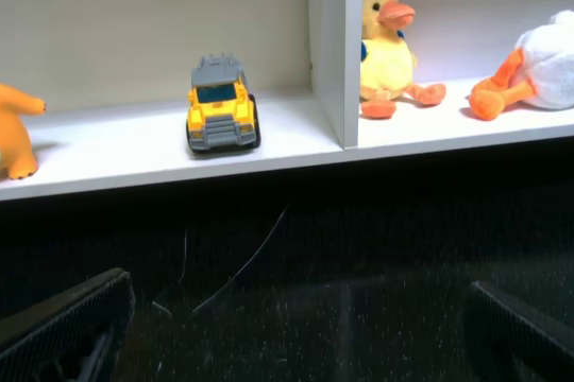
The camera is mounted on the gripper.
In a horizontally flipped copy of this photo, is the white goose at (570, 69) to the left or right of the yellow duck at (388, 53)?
left
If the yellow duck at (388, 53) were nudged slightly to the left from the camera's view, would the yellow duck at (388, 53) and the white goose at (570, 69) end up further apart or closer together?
further apart
